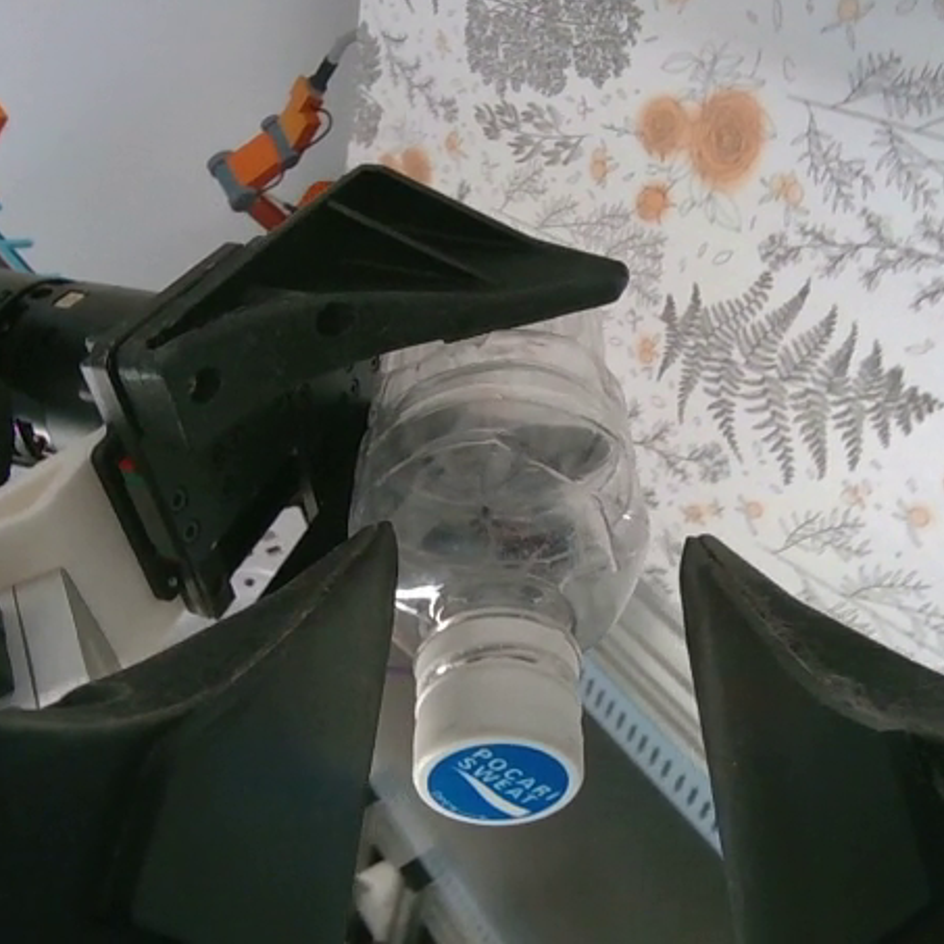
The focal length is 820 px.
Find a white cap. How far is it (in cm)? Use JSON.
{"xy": [499, 761], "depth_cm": 13.5}
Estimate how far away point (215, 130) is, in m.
0.664
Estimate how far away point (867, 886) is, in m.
0.067
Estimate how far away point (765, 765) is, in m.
0.091
